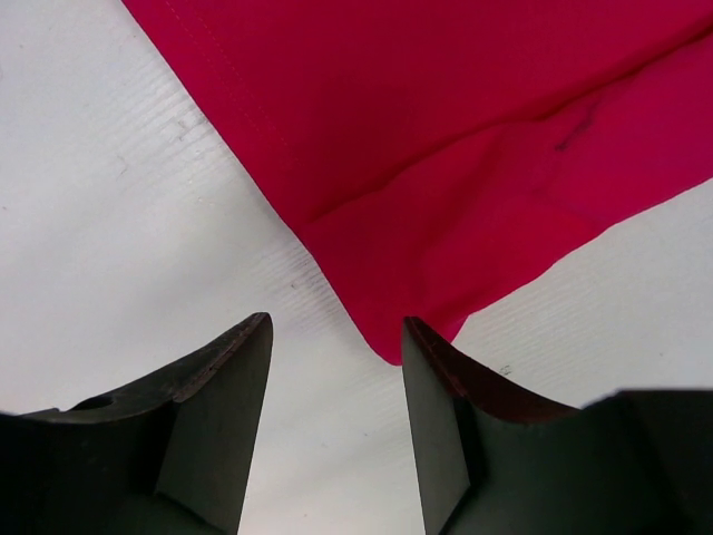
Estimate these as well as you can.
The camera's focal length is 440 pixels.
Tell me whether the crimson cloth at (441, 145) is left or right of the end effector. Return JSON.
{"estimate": "right"}

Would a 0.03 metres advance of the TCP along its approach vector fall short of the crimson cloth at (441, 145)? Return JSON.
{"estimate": true}

